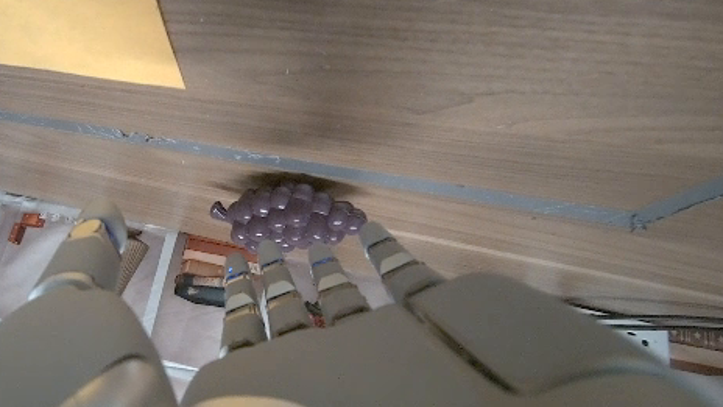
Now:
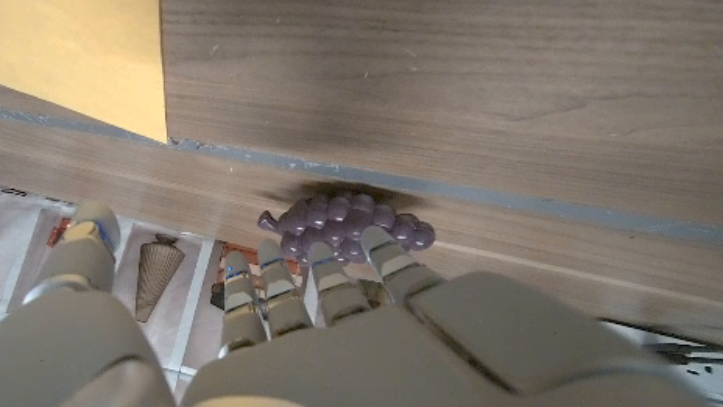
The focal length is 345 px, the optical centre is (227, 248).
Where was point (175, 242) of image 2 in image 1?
[139, 235]
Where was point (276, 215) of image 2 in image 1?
[226, 205]
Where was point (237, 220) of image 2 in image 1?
[194, 211]
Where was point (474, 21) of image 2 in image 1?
[369, 25]
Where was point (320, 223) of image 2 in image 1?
[264, 212]
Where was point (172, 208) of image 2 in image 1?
[133, 201]
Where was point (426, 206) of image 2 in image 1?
[358, 194]
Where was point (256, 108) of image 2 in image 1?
[197, 102]
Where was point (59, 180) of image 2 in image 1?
[18, 174]
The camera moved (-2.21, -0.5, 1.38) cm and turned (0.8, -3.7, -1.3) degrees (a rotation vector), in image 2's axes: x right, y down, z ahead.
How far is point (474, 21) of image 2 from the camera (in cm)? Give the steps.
Match in image 1: (369, 25)
Lens distortion: small, but non-square pixels can throw off triangulation
Depth ~ 13.3 cm
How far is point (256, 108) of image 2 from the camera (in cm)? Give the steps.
Match in image 1: (197, 102)
Lens distortion: small, but non-square pixels can throw off triangulation
Depth ~ 22.2 cm
